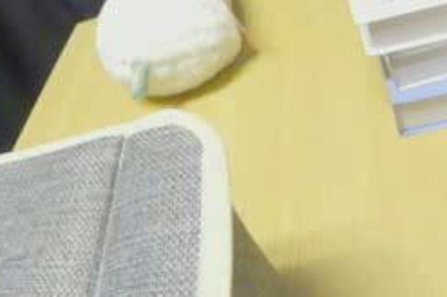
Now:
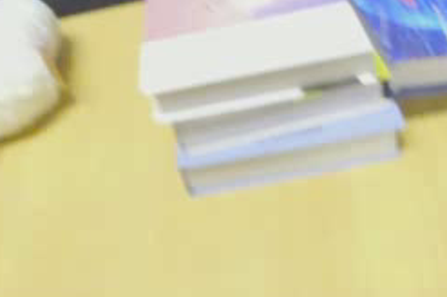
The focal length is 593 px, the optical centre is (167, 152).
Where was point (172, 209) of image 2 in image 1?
[385, 148]
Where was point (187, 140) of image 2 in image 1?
[400, 74]
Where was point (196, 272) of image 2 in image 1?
[425, 210]
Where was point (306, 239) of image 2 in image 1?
out of view
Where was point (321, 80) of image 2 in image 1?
out of view
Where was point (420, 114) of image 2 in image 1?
out of view
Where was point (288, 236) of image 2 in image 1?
out of view
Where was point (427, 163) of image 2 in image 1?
out of view
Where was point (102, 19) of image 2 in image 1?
out of view
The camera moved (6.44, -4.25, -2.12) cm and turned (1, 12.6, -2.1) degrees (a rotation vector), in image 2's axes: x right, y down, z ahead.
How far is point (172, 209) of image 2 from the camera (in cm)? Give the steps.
In image 1: (385, 148)
Lens distortion: too large to triangulate
Depth by eye ≈ 46.6 cm
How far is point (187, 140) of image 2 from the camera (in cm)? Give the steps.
In image 1: (400, 74)
Lens distortion: too large to triangulate
Depth by eye ≈ 45.0 cm
